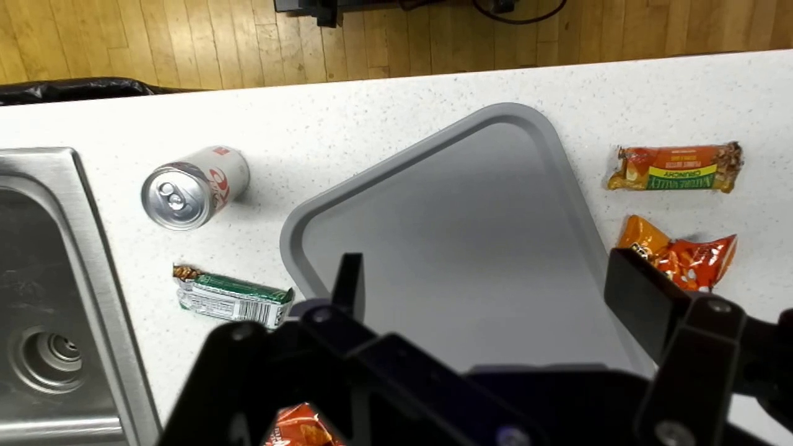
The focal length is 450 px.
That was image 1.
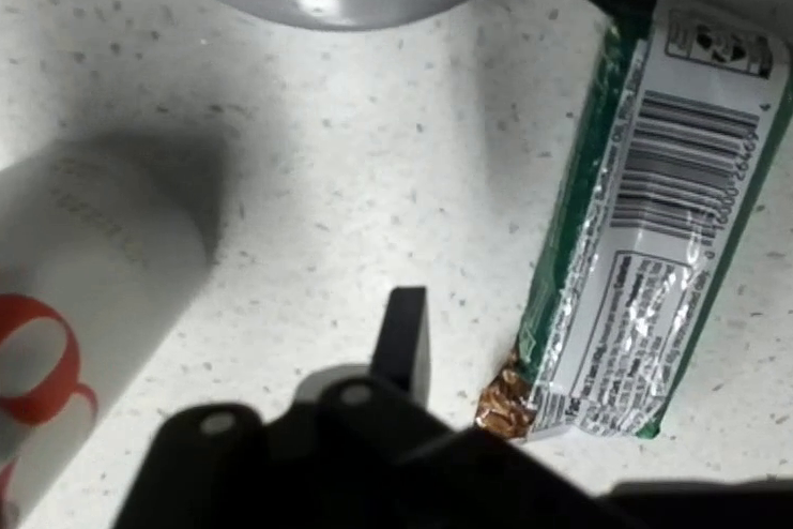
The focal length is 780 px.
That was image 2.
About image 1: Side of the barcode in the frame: left.
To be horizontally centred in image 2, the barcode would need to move left.
